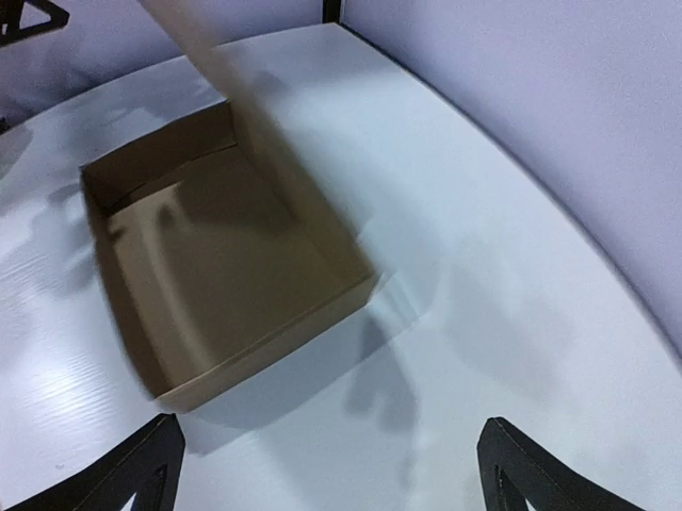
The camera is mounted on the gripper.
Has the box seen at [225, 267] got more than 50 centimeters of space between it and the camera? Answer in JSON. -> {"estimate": false}
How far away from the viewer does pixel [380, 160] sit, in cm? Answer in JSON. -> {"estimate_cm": 41.6}
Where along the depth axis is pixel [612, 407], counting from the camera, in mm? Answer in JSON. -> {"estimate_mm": 261}
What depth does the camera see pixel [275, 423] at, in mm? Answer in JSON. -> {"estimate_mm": 255}
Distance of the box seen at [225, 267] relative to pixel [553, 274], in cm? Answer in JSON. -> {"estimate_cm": 33.6}
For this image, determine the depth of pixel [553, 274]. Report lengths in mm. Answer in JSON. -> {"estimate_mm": 341}
